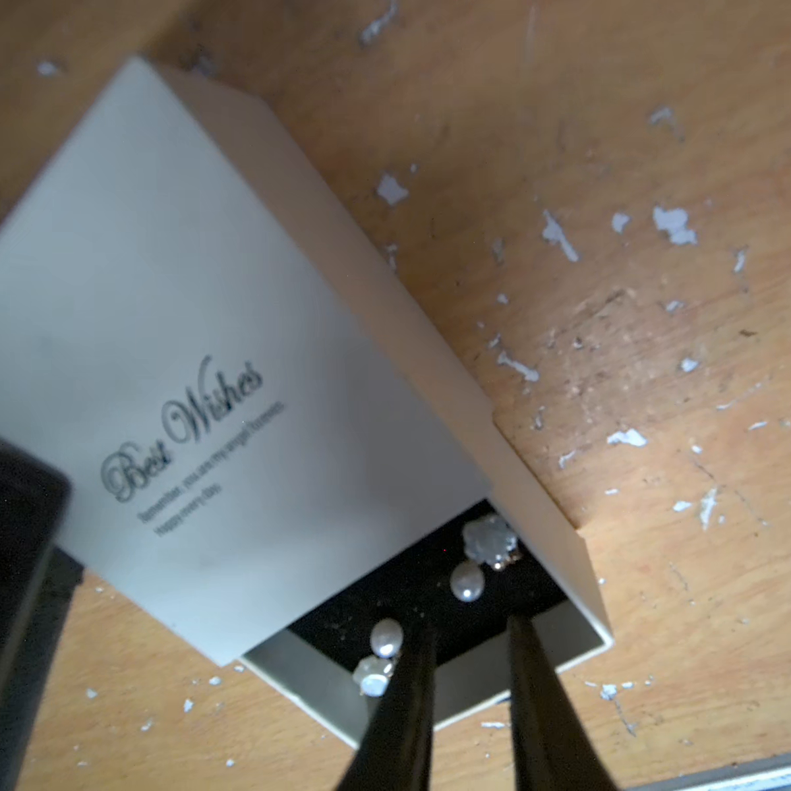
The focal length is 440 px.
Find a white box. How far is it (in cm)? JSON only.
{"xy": [178, 331], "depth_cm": 7.0}
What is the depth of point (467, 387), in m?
0.102
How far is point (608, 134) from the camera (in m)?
0.089
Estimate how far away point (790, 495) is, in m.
0.122
